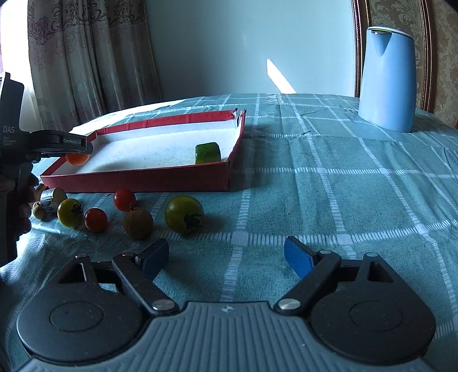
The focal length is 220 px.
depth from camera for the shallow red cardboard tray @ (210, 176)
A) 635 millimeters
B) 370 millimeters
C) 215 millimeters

C

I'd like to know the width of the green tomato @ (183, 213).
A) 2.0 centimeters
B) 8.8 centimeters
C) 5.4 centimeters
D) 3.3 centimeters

D

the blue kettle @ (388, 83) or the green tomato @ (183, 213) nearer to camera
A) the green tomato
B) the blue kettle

A

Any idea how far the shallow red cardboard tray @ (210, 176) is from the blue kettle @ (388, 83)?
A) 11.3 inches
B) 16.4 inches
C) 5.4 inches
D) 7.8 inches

B

